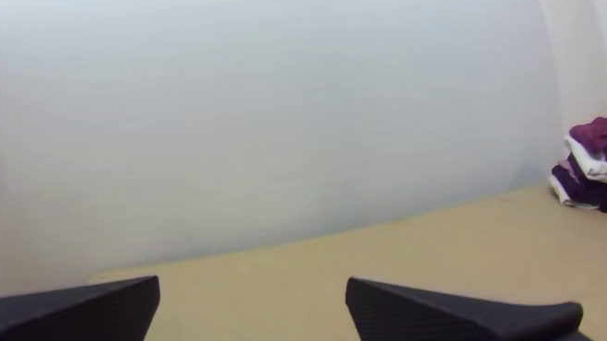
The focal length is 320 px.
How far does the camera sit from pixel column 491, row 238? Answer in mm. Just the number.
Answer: 432
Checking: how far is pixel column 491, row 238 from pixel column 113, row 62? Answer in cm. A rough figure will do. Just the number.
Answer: 70
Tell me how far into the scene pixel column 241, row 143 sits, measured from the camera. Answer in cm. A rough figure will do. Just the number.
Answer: 57
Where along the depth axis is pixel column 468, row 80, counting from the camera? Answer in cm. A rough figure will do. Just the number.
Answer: 72
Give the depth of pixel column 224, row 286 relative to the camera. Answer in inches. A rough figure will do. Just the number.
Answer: 15
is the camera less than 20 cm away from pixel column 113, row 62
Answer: no
